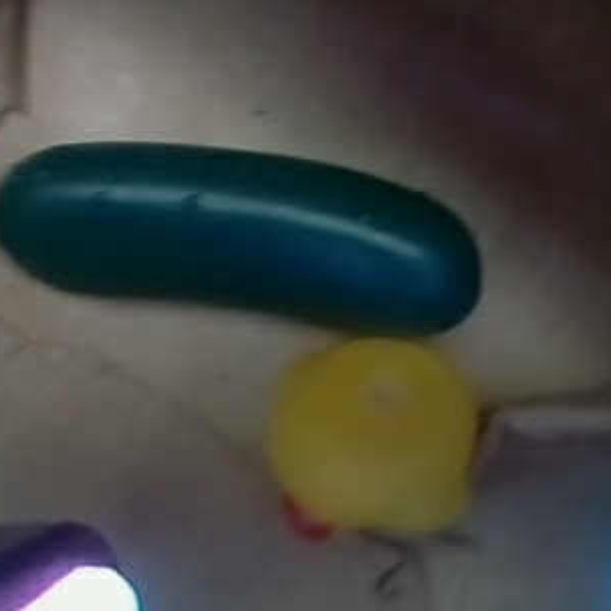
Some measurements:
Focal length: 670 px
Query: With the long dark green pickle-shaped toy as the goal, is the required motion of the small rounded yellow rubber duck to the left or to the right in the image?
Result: left
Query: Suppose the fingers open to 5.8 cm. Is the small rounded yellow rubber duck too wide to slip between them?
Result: no
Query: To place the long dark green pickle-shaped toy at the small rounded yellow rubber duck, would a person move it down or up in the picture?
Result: down
